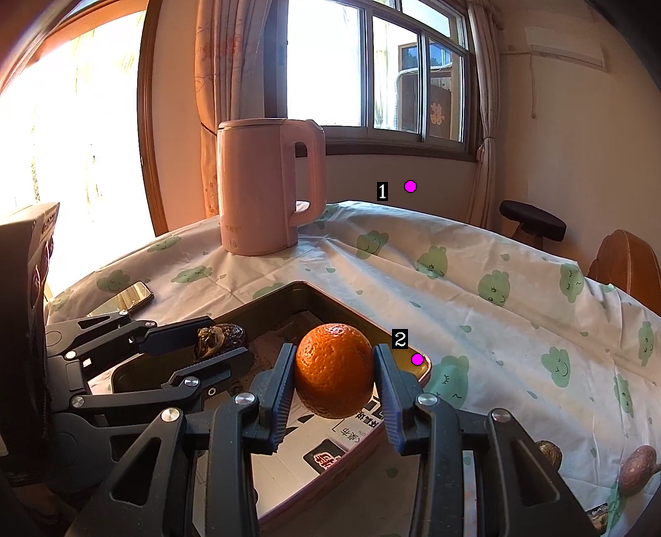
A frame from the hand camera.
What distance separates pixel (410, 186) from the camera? 59.4 inches
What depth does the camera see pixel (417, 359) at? 6.4 inches
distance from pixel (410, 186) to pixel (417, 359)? 61.9 inches
